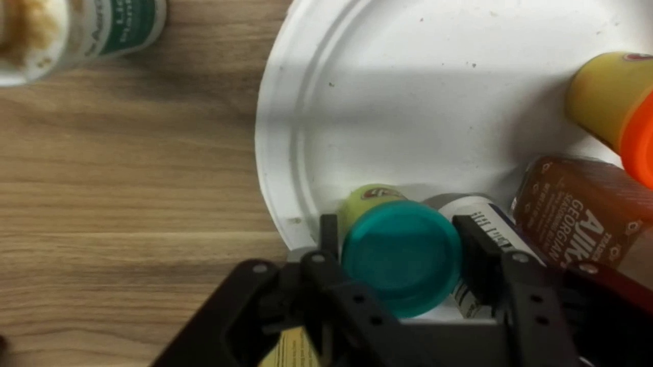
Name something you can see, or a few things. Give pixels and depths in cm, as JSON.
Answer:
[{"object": "white-labelled bottle", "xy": [498, 221], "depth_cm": 16.9}, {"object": "Ajika seasoning bottle", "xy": [566, 216], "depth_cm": 16.2}, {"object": "teal-lidded Play-Doh tub", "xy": [403, 260], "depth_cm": 15.8}]

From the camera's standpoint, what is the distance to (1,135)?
6.88 inches

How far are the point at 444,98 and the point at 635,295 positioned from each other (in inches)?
4.21

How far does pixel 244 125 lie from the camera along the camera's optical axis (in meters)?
0.179

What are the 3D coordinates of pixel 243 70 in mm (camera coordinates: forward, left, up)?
(168, 38, 52)

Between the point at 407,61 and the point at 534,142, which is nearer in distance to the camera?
the point at 407,61

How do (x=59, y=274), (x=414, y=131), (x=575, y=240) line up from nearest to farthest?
1. (x=575, y=240)
2. (x=414, y=131)
3. (x=59, y=274)

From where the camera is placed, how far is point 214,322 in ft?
0.305

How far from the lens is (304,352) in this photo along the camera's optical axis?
0.703ft

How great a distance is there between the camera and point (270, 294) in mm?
110

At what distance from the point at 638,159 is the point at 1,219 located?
0.289 m

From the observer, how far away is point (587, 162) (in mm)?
182

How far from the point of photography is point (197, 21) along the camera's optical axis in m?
0.158

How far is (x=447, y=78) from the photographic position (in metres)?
0.172

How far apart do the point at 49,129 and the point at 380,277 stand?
0.547 feet

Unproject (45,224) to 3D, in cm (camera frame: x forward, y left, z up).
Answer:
(19.8, 14.9, -2.0)

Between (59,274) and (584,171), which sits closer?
(584,171)

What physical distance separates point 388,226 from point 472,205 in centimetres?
5.7
